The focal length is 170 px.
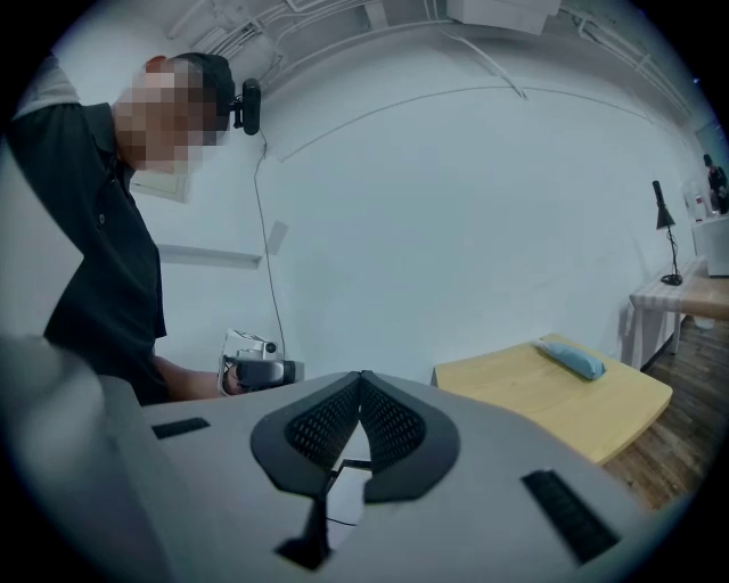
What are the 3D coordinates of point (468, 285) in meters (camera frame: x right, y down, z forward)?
(0.450, -0.020, 0.679)

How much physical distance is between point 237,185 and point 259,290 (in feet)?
2.010

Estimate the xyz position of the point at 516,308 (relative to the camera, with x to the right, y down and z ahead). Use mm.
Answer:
(673, 80, 616)

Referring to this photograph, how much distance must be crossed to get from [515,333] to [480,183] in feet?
2.300

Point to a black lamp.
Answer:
(665, 216)

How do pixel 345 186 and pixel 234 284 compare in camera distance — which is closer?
pixel 234 284

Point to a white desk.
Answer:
[682,298]

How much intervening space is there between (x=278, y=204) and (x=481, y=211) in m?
1.060

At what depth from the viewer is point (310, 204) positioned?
2.899 feet

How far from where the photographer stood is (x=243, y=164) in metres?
0.780

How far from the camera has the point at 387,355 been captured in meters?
0.797

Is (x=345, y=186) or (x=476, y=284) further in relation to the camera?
(x=345, y=186)

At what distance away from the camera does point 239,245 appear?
0.725 metres

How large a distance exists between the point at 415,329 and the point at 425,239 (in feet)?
1.337

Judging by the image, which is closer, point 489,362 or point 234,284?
point 489,362

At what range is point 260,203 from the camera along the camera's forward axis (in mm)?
851

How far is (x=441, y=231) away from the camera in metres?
0.703

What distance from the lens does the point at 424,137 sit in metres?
0.691

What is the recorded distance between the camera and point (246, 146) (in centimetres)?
80.1
